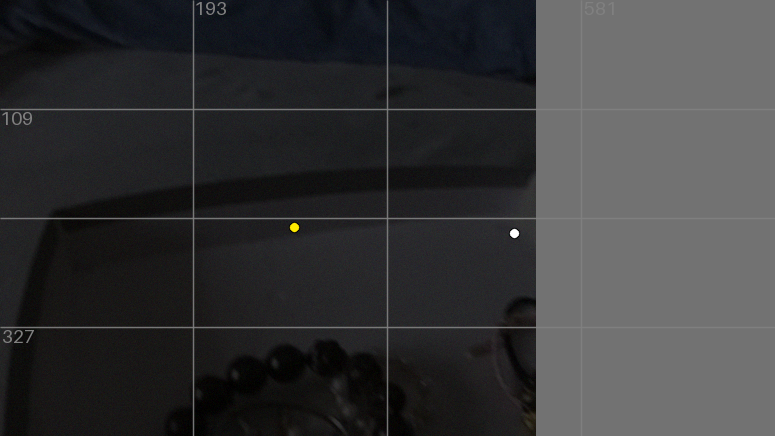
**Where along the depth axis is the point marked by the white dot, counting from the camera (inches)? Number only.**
11.2

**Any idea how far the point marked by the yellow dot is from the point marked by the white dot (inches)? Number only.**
5.5

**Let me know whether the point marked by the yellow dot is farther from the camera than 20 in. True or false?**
False.

